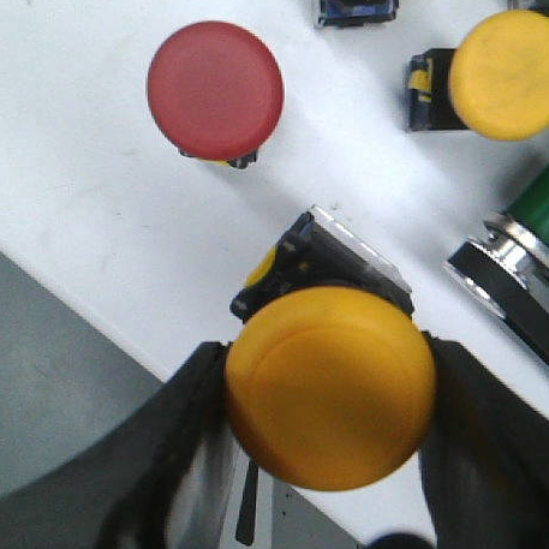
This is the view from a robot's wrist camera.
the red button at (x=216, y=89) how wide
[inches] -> Approx. 1.5 in
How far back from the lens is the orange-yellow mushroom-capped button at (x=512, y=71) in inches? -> Approx. 7.0 in
